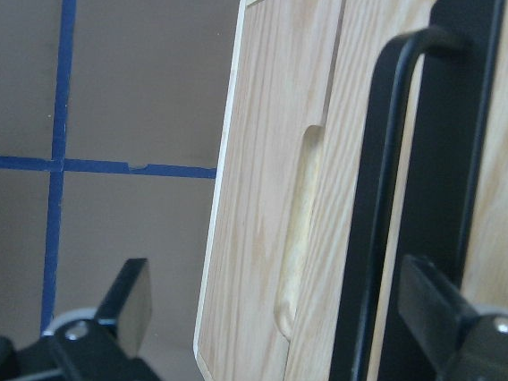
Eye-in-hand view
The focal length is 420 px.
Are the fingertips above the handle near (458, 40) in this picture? No.
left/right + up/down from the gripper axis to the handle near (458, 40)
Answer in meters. Shift 0.063 meters right and 0.085 meters up.
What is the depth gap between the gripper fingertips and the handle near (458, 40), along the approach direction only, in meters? 0.005 meters ahead.
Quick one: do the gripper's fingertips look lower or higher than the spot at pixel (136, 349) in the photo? In the photo, the gripper's fingertips appear higher than the spot at pixel (136, 349).
